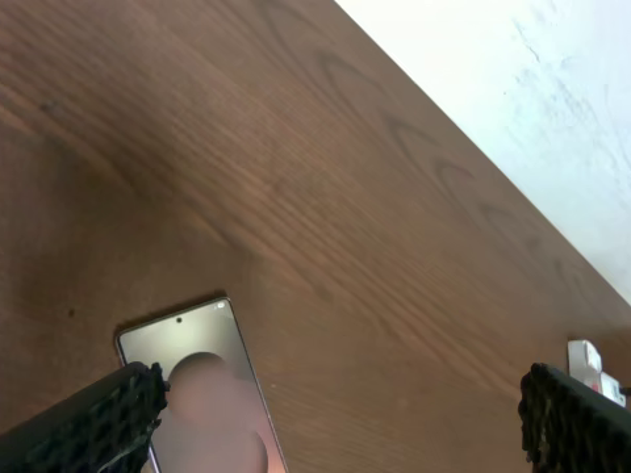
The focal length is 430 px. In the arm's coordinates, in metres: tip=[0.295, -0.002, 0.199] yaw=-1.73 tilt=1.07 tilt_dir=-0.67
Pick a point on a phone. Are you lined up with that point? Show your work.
Phone: pixel (213, 435)
Going straight down, the gripper lands at: (92, 407)
Offset right in the picture: about 0.071 m
Offset up in the picture: about -0.014 m
Picture right, in the arm's axes = (cos(yaw), sin(yaw)) = (cos(-1.73), sin(-1.73)) = (-0.159, -0.987)
Picture up, in the arm's axes = (-sin(yaw), cos(yaw)) = (0.987, -0.159)
Move = offset right * picture right + offset up * picture up = 0.071 * (-0.159, -0.987) + (-0.014) * (0.987, -0.159) = (-0.025, -0.068) m
Goal = tip + move = (0.295, -0.002) + (-0.025, -0.068) = (0.270, -0.070) m
Distance to move = sqrt((-0.025)^2 + (-0.068)^2) = 0.072 m
Lined up (within 0.02 m)? 0.072 >= 0.02, so no
